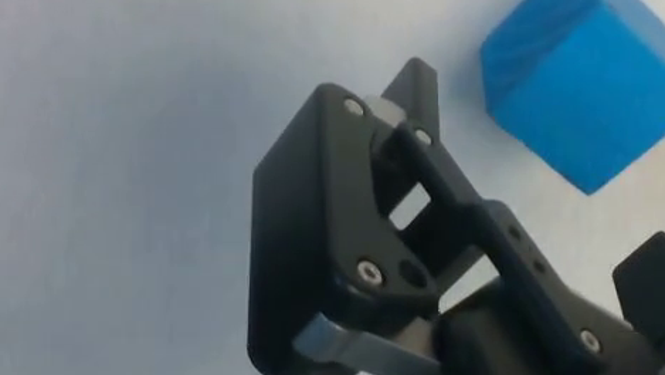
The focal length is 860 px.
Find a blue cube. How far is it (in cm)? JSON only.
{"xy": [589, 80], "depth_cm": 26.9}
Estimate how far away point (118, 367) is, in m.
0.424
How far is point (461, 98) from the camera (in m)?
0.330
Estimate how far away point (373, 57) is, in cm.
31.9
